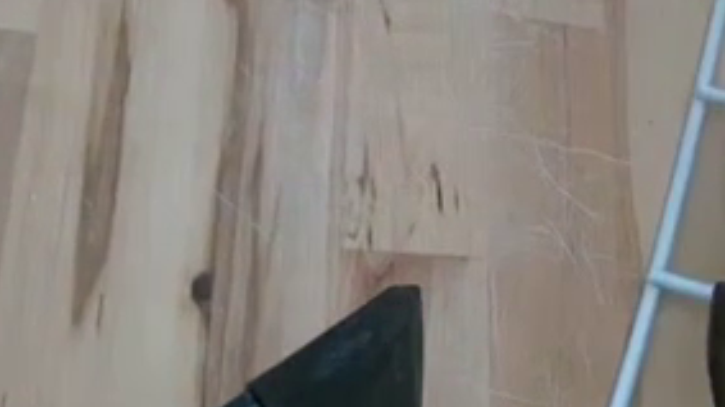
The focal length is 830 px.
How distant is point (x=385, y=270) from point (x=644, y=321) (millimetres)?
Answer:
83 mm
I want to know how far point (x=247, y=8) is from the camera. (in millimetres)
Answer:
261 mm
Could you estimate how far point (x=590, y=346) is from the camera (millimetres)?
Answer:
250 mm
